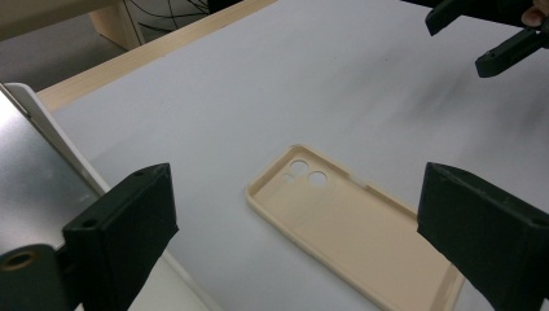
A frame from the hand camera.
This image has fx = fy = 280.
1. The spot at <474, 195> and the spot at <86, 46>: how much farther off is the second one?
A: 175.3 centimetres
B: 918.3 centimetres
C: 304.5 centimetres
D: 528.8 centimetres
A
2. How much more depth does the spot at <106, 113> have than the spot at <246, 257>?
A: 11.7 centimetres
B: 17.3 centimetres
A
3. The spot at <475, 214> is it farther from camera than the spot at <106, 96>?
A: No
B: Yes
A
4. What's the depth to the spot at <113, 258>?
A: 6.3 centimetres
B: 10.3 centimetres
A
